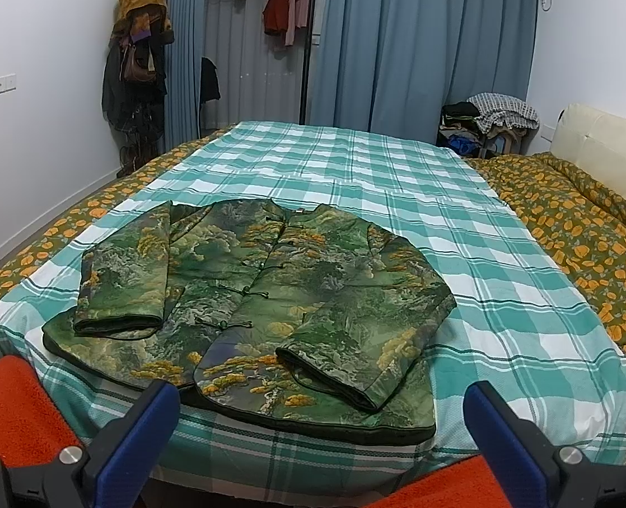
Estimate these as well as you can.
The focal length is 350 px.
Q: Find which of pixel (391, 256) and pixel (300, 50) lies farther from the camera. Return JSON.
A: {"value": "pixel (300, 50)"}
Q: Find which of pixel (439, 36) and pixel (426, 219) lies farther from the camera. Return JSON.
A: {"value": "pixel (439, 36)"}
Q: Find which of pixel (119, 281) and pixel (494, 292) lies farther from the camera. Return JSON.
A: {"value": "pixel (494, 292)"}
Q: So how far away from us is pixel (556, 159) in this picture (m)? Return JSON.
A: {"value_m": 1.428}
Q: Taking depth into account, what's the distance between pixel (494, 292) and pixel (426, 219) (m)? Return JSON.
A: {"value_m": 0.373}
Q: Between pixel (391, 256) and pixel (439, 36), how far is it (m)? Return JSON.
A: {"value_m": 2.385}
